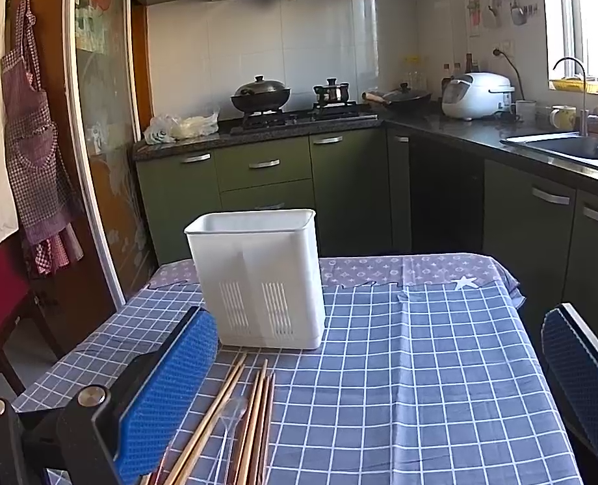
Relative to the camera, is the surface at x=93, y=186 nearer than the surface at x=152, y=161?
[a] Yes
[b] No
[a]

So how far away from us is the surface at x=475, y=11 in this picture?
[a] 1.00 metres
[b] 1.71 metres
[c] 0.58 metres
[d] 2.94 metres
[b]

What's the distance from my viewpoint to the surface at x=559, y=220?
[a] 0.37 metres
[b] 0.81 metres
[c] 1.78 metres
[d] 0.17 metres
[b]

